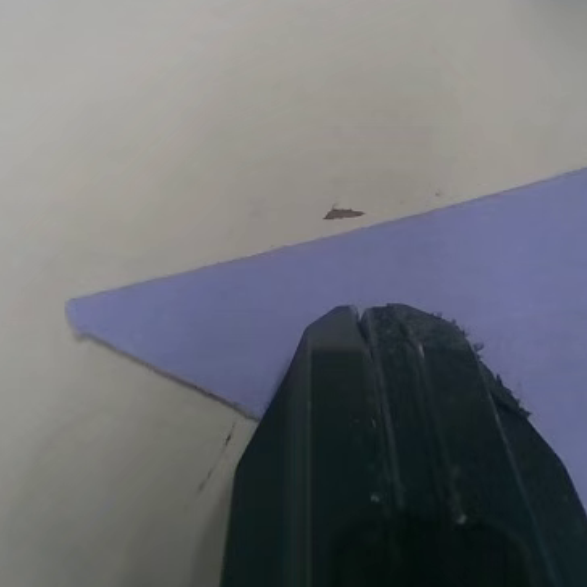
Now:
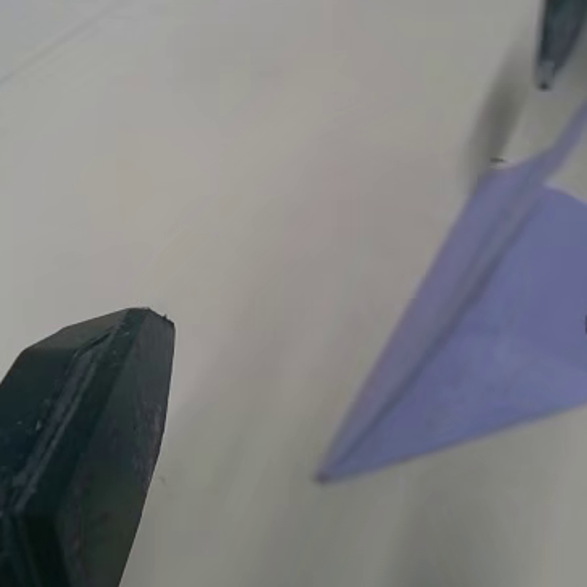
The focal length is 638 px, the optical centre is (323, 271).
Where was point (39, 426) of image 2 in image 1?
on the gripper
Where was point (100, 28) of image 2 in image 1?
out of view
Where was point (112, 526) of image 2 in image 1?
on the gripper
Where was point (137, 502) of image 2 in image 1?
on the gripper
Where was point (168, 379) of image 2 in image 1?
on the gripper
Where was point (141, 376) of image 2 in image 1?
on the gripper
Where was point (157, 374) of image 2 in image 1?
on the gripper
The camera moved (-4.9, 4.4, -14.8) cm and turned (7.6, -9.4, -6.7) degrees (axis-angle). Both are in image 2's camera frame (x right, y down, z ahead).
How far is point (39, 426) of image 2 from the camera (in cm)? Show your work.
Same point in image 1: it moves with the camera, so can't triangulate
Depth by eye ~ 6.2 cm
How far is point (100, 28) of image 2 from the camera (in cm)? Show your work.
Same point in image 1: out of view, so can't triangulate
Depth by eye ~ 33.8 cm
